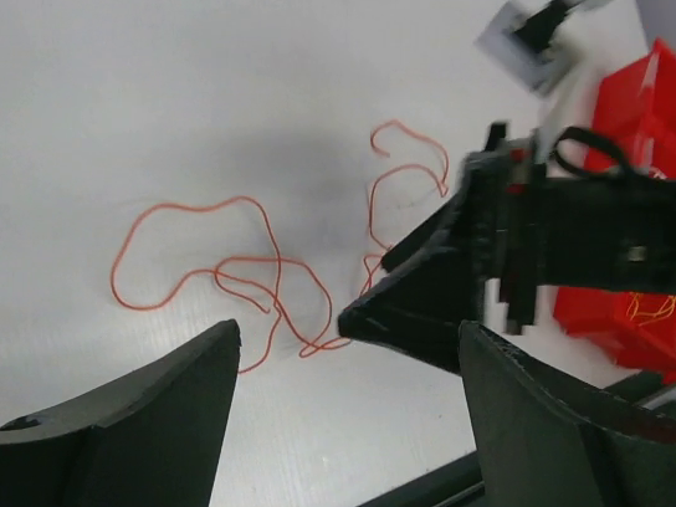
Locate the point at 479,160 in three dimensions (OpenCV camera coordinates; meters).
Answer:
(0.055, -0.036, 0.190)

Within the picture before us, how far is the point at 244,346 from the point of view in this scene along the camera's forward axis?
355mm

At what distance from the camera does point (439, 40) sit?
51.0cm

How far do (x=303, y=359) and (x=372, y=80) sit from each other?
0.263 metres

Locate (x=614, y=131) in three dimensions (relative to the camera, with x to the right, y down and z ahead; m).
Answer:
(0.326, -0.144, 0.566)

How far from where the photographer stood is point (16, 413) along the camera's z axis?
28.7cm

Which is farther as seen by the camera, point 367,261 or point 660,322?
point 660,322

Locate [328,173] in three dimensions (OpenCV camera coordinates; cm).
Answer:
(-0.8, -6.7, 41.7)

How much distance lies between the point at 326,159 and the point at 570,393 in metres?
0.353

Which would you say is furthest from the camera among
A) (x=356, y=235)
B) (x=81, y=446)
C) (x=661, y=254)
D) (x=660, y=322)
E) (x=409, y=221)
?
(x=660, y=322)

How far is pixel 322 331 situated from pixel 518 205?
0.212 metres

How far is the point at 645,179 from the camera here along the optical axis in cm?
22.0

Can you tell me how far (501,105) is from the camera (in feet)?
1.756

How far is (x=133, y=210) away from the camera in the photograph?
340 mm

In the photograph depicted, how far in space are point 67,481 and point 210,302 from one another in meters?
0.293

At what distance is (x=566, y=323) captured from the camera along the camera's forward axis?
0.504m

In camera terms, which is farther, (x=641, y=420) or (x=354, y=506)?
(x=354, y=506)

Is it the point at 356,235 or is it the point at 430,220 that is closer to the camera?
the point at 430,220

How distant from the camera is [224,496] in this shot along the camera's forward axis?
12.95 inches

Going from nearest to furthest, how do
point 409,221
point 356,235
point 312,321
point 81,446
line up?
point 81,446
point 312,321
point 356,235
point 409,221

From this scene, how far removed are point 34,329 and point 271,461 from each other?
17.9 centimetres

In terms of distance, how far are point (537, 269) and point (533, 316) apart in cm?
2.5

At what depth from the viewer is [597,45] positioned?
25.61 inches
